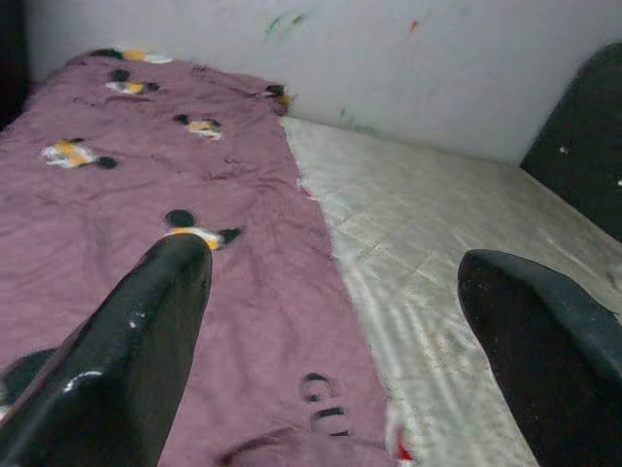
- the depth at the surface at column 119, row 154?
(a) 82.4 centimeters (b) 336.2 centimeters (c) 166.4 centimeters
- (a) 82.4 centimeters
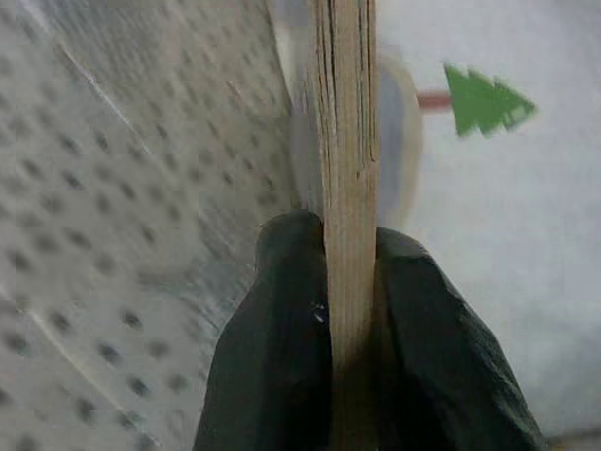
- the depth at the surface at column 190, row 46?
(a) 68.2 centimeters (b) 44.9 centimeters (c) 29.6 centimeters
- (c) 29.6 centimeters
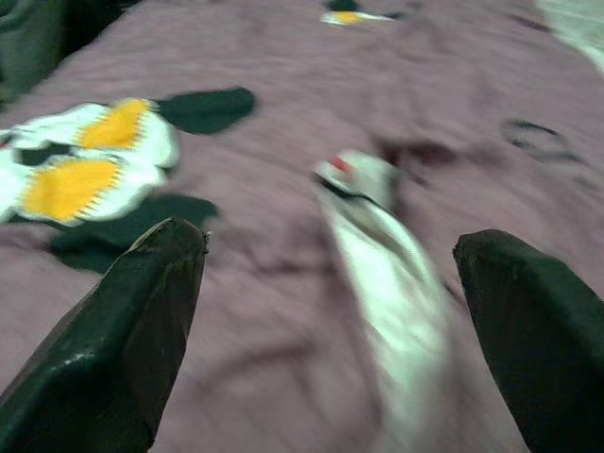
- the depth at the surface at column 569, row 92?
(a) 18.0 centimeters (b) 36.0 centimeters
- (b) 36.0 centimeters
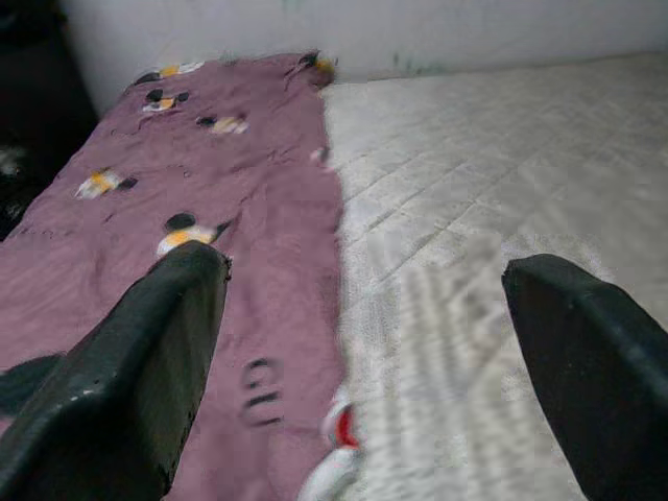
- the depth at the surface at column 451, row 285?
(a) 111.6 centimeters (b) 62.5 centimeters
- (b) 62.5 centimeters
